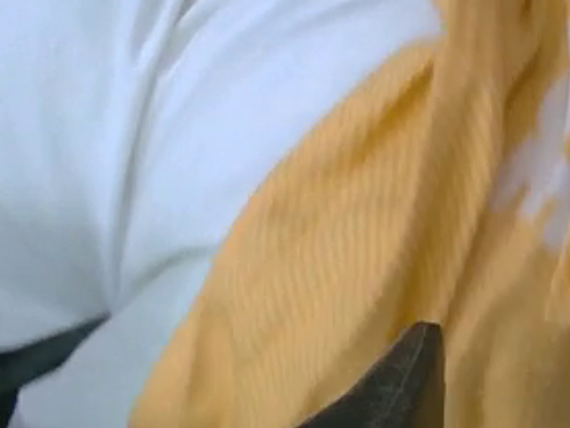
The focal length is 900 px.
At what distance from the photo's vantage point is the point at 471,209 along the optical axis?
0.16 m

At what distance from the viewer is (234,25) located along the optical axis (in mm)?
224

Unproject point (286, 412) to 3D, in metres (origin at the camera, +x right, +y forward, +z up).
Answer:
(0.001, 0.172, -0.037)

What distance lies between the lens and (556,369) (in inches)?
5.85

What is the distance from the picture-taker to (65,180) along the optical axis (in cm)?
26.9

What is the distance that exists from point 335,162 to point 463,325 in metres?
0.04

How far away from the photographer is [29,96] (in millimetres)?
272

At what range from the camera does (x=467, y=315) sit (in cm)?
15.9

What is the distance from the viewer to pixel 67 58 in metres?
0.26

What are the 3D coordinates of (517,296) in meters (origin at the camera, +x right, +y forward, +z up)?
(0.041, 0.156, -0.015)

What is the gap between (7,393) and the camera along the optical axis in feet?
0.88

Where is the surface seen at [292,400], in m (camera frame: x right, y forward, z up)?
(0.002, 0.172, -0.035)

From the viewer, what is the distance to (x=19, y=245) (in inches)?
11.32
